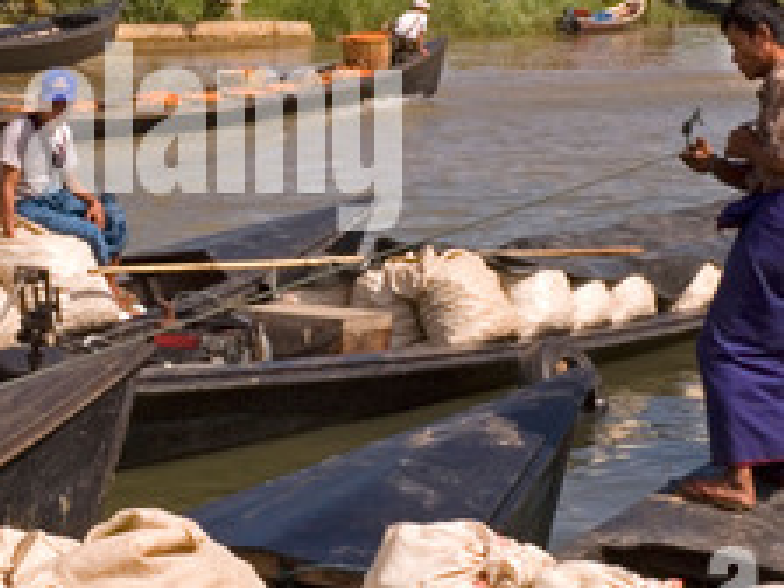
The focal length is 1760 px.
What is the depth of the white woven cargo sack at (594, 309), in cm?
950.8
